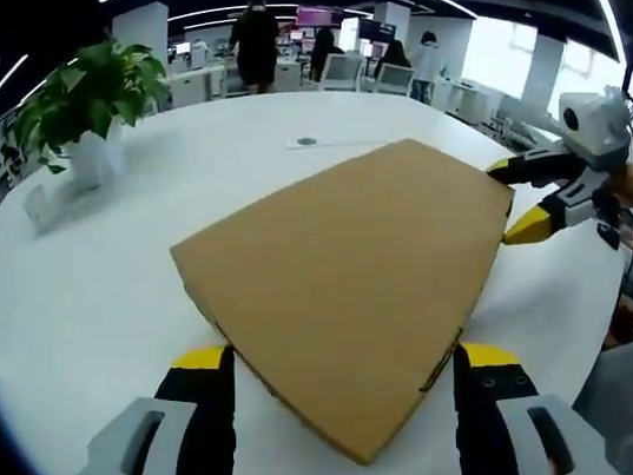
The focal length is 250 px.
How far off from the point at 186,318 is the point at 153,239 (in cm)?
13.4

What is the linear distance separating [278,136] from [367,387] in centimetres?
52.3

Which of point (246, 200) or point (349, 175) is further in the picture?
point (246, 200)

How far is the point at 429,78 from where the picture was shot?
2.749 metres

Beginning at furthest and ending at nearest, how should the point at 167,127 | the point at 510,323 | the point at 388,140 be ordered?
the point at 167,127
the point at 388,140
the point at 510,323

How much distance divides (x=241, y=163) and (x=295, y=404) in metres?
0.408

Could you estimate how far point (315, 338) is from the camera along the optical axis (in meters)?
0.098

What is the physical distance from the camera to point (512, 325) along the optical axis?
0.191 meters

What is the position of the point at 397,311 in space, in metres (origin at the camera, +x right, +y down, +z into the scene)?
(0.037, 0.035, 0.107)

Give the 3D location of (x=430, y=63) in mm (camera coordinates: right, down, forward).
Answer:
(1514, -2472, 2591)

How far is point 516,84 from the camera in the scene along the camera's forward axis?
2935 millimetres

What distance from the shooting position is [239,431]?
135 mm

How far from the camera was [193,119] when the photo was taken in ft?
2.124

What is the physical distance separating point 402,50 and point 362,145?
2.991 meters

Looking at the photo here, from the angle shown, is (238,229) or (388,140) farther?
(388,140)

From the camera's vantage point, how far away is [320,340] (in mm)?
98

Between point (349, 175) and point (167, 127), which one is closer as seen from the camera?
point (349, 175)

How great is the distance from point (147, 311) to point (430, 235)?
0.261 m

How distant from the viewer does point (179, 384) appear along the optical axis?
74 millimetres

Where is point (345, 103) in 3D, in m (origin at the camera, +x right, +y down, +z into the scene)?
(0.093, -0.474, 0.786)

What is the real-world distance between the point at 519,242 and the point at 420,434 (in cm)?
17.8

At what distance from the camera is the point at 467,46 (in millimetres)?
3557

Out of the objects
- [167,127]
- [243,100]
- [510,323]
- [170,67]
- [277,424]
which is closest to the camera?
[277,424]
